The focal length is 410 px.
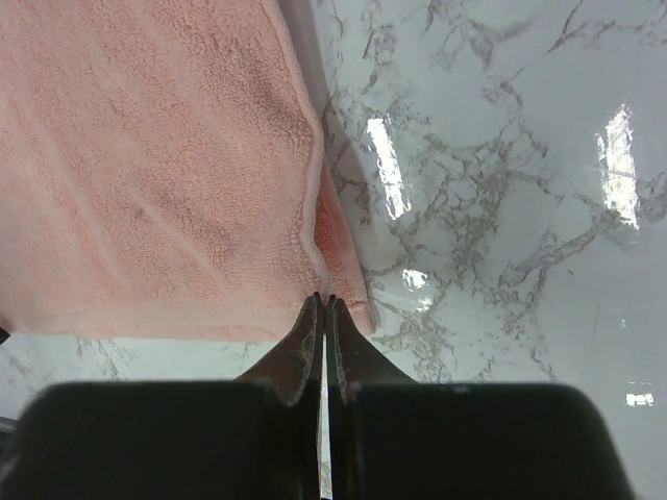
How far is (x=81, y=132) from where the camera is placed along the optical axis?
0.20m

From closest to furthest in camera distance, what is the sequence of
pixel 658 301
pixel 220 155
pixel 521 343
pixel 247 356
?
1. pixel 658 301
2. pixel 521 343
3. pixel 220 155
4. pixel 247 356

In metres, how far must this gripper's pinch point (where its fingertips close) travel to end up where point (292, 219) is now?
0.04

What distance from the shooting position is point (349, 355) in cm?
9.2

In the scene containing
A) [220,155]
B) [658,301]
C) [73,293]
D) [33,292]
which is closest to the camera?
[658,301]

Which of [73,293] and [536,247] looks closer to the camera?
[536,247]

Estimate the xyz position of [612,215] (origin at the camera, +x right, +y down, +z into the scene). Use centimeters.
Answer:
(8.6, -1.1, 12.4)

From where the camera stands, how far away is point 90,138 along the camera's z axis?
20.3 cm

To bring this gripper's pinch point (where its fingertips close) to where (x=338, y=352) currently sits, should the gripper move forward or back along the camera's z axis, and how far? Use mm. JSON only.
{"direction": "back", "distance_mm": 55}

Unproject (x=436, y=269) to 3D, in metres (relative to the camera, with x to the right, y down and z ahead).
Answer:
(0.040, 0.007, 0.157)

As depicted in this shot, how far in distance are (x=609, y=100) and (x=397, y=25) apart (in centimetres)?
6.7

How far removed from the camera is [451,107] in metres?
0.13

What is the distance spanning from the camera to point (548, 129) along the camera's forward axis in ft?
0.40

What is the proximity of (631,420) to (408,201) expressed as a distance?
0.11 meters

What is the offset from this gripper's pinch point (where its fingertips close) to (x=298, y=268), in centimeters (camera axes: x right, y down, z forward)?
(-1.2, -1.3, 2.3)

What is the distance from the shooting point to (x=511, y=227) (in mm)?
139

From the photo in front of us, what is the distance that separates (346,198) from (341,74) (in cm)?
4.6

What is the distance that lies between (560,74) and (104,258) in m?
0.24

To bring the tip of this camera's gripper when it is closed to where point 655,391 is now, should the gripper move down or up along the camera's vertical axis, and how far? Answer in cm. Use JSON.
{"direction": "down", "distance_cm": 2.7}

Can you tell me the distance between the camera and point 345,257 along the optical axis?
16.9 centimetres

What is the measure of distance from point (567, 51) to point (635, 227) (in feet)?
0.18

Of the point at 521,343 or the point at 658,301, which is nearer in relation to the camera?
the point at 658,301

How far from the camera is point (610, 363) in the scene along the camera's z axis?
0.460ft

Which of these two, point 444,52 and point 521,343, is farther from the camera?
point 521,343

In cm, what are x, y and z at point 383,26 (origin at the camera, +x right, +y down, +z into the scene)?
(1.7, -7.4, 13.3)

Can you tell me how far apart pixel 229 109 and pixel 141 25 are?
5.2cm

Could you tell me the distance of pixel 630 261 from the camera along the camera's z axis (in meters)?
0.13
